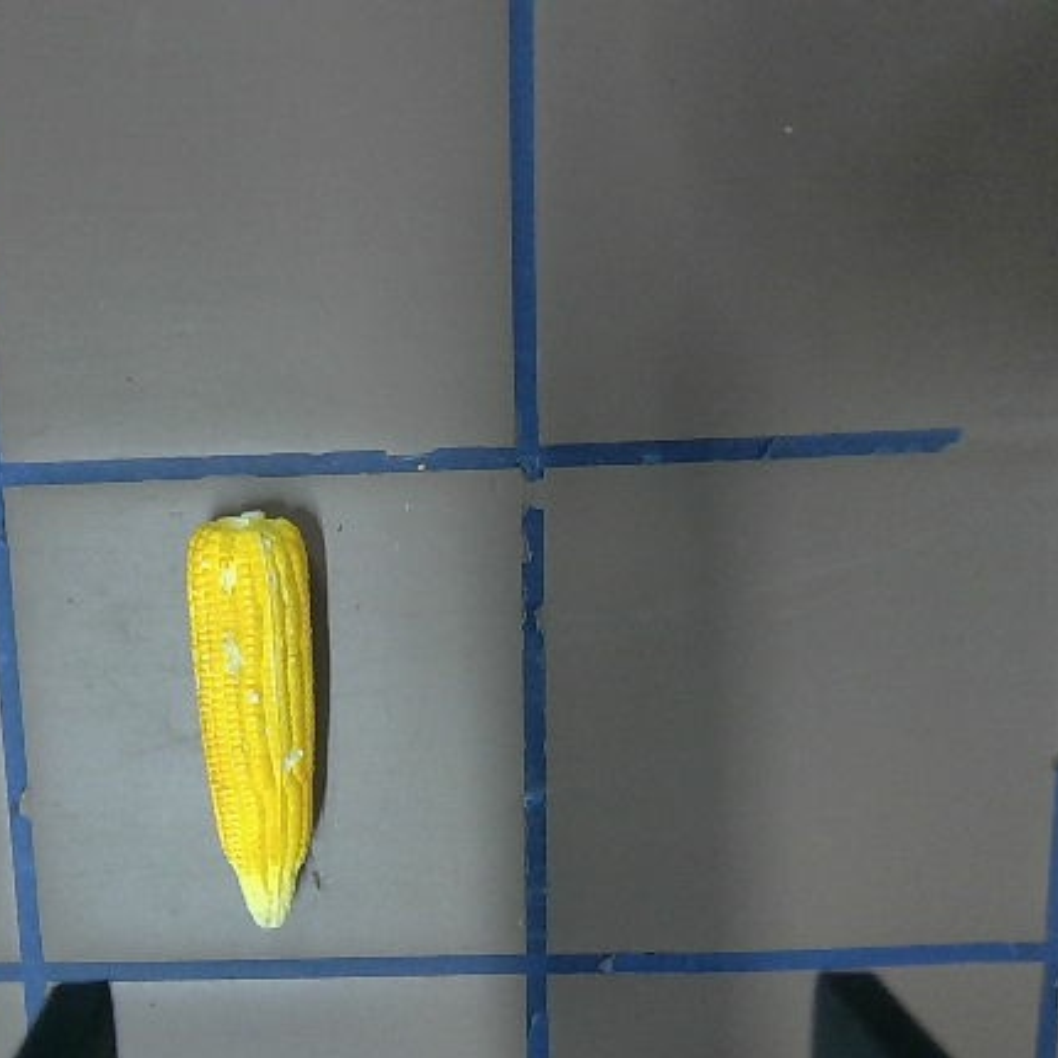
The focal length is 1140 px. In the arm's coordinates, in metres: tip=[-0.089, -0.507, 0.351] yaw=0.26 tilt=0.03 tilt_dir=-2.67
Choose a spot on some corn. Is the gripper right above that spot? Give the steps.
Corn: at (254, 714)
Where the gripper would land: (420, 628)
Offset right in the image ≈ -0.071 m
Offset up in the image ≈ -0.028 m
Image right, in the arm's axes = (cos(yaw), sin(yaw)) = (cos(0.26), sin(0.26)) = (0.966, 0.257)
Image up, in the arm's axes = (-sin(yaw), cos(yaw)) = (-0.257, 0.966)
Move = offset right · image right + offset up · image up = -0.071 · (0.966, 0.257) + (-0.028) · (-0.257, 0.966) = (-0.061, -0.045) m
Goal = tip + move = (-0.089, -0.507) + (-0.061, -0.045) = (-0.150, -0.552) m
Distance to move = √((-0.061)² + (-0.045)²) = 0.076 m
Lined up (within 0.02 m)? 0.076 ≥ 0.02, so no
